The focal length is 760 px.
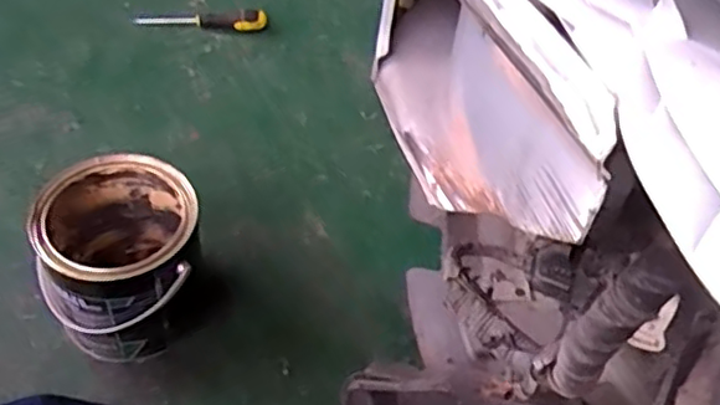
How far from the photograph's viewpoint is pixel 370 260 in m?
1.003

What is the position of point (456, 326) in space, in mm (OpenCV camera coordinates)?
(88, 113, 694)

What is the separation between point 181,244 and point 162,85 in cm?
43.5

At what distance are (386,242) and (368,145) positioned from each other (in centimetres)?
15.5

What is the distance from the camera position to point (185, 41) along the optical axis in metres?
1.171

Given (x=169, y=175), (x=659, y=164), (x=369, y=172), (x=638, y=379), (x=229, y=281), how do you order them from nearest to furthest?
1. (x=659, y=164)
2. (x=638, y=379)
3. (x=169, y=175)
4. (x=229, y=281)
5. (x=369, y=172)

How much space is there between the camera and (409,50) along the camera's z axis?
1.626 ft

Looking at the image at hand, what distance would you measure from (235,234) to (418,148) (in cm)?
54.4

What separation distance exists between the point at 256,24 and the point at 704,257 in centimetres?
101.9

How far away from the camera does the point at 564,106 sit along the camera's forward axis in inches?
11.91

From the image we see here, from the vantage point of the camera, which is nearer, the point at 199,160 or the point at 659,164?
the point at 659,164

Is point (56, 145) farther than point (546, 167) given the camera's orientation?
Yes

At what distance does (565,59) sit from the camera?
303 millimetres

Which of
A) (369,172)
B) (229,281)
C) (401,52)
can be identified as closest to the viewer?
(401,52)

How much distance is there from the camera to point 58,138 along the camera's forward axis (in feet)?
3.256

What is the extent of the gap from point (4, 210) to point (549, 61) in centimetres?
80.1

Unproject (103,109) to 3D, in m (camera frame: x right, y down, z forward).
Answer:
(-0.361, -0.130, 1.068)

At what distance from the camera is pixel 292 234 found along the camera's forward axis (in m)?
0.970

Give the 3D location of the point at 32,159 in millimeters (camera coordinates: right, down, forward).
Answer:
(-416, -55, 965)

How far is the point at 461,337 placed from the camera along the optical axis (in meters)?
0.688

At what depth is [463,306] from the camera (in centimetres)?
52.0

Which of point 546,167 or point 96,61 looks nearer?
point 546,167

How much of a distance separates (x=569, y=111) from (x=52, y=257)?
569 mm
